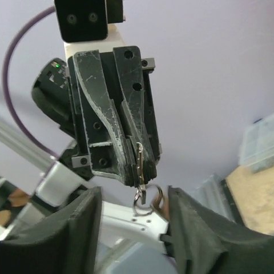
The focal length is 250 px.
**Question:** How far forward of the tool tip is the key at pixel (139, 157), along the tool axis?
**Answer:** 0.6 cm

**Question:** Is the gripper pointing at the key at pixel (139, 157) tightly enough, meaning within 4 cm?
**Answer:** yes

